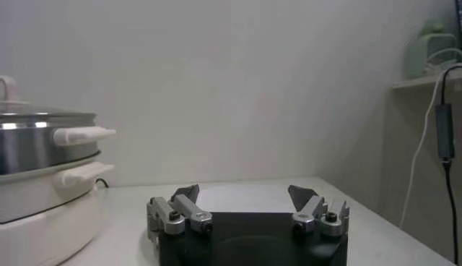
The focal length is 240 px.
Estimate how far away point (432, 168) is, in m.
0.755
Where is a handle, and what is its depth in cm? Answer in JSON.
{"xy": [73, 136], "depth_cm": 32.6}
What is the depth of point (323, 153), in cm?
76.3
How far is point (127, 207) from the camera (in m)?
0.561
